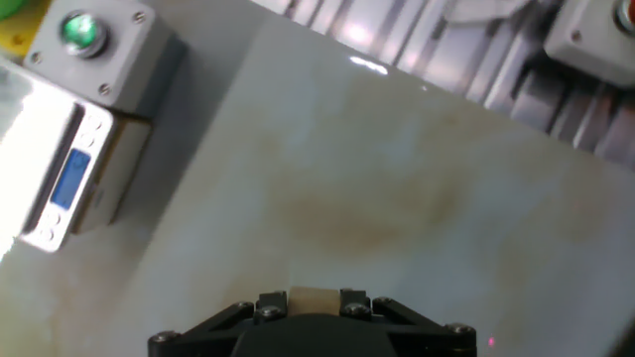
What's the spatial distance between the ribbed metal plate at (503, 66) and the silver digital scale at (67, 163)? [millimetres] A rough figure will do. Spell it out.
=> three hundred thirty-six millimetres
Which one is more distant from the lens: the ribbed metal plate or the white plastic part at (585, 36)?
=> the ribbed metal plate
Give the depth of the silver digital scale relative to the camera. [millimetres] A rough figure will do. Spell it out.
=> three hundred eight millimetres
